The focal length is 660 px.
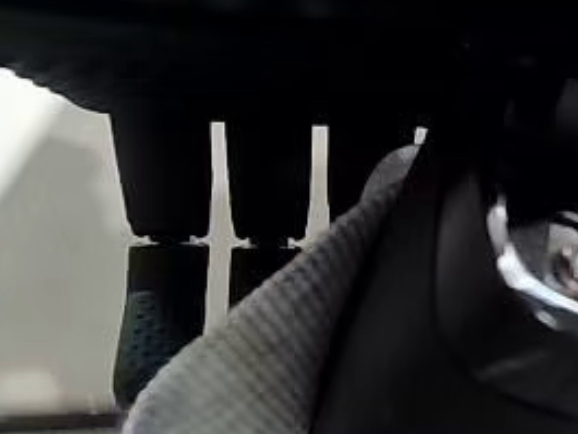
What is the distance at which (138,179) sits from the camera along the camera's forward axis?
125 mm

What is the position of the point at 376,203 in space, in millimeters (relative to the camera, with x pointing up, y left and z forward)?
(2, -11, 85)

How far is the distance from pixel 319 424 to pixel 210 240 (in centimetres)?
7.0

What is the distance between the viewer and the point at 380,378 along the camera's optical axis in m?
0.08

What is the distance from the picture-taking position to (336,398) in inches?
3.51

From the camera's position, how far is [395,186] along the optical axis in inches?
3.32

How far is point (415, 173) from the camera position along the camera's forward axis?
3.01 inches

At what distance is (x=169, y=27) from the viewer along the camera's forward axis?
0.234 ft

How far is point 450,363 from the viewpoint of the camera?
0.07 meters

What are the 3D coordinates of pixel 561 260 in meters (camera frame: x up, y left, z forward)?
(-0.004, -0.027, 0.063)

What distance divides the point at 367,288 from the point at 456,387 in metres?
0.02

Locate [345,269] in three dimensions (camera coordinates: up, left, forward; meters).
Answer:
(-0.007, -0.008, 0.087)

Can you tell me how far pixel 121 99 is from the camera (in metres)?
0.09

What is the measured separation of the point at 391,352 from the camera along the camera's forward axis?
7.8 cm
